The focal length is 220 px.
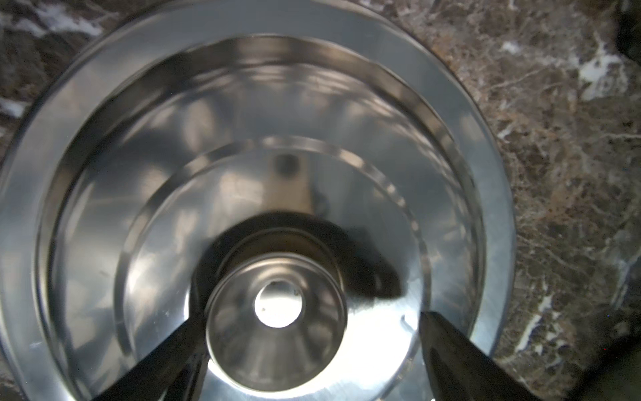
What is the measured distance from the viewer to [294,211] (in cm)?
10.8

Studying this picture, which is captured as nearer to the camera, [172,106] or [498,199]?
[172,106]

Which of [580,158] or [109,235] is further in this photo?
[580,158]

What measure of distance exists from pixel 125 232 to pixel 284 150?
81 millimetres

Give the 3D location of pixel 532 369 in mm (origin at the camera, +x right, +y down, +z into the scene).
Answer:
(138, 104, 142)

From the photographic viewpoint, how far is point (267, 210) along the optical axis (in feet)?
0.349

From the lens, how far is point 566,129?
12.5 centimetres

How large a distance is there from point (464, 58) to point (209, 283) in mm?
163

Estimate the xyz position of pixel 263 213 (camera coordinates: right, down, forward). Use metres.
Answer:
(-0.025, 0.008, 0.106)

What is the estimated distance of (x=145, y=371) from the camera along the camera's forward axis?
64mm

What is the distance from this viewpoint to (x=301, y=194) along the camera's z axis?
0.108 metres

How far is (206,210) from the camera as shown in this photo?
4.11 inches

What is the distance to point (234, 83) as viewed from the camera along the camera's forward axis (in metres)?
0.102

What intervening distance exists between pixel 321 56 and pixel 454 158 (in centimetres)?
8.3

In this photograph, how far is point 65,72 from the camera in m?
0.095

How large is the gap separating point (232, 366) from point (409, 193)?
0.355 feet
